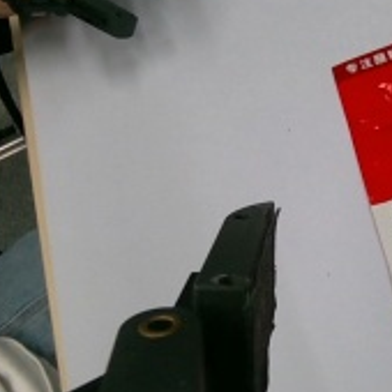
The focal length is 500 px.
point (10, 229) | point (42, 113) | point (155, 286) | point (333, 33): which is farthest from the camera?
point (10, 229)

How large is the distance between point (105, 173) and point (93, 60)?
0.107 m

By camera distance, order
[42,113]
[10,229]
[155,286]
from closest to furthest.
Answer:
1. [155,286]
2. [42,113]
3. [10,229]

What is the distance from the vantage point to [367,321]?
23.9cm

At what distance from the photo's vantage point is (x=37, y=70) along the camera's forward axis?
436mm

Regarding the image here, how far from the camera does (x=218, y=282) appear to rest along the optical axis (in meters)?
0.074

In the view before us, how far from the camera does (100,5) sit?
1.164 feet

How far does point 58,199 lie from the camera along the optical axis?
0.366 meters

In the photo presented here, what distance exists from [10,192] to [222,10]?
3.665ft

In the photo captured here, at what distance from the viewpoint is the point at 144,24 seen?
41.0 centimetres

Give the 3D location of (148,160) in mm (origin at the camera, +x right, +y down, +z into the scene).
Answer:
(-29, -24, 346)

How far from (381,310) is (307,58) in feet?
0.572

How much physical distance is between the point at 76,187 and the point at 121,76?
0.092 meters

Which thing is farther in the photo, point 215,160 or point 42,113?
point 42,113

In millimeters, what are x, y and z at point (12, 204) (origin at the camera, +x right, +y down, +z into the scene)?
(-439, 21, 1363)

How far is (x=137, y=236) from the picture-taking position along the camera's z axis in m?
0.324

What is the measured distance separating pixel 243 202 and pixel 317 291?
0.073m

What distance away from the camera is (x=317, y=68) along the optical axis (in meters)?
0.320

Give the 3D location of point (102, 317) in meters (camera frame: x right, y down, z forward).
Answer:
(-0.052, 0.071, 0.310)

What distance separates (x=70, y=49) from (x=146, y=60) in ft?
0.251

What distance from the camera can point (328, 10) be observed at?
0.338 metres

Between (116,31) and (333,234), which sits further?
(116,31)

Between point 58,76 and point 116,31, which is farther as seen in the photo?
point 58,76
